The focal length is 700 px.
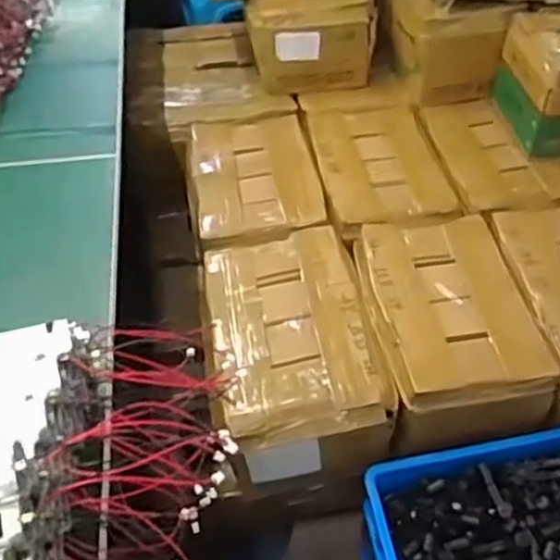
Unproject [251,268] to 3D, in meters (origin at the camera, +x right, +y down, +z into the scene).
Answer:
(-0.044, -0.018, 1.134)

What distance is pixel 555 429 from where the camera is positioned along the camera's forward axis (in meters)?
1.021

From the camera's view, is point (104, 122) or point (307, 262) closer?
point (104, 122)

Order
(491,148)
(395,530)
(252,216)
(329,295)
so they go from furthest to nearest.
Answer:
(491,148)
(252,216)
(329,295)
(395,530)

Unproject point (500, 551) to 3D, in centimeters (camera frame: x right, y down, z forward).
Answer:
(28.7, 35.2, 90.4)

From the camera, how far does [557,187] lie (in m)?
1.250

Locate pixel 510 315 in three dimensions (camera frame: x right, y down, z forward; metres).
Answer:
(0.352, 0.054, 1.046)

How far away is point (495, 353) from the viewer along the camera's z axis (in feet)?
3.277

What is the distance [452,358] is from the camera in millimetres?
997

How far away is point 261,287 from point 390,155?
378 millimetres

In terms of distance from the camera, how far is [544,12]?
1.315 meters

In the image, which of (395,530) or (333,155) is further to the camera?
(333,155)

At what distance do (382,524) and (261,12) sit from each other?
1.015 m

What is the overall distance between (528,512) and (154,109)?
1132 mm

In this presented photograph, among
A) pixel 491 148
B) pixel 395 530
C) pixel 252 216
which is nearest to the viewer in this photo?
pixel 395 530

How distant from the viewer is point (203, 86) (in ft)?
5.038

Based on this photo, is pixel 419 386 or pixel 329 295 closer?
pixel 419 386

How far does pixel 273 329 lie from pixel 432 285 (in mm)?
259

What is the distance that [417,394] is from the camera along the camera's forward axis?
0.963 metres

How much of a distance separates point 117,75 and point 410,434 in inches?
27.63

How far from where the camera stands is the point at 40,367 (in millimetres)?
548

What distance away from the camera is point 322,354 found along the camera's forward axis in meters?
1.006

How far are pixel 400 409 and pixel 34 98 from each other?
0.687 meters
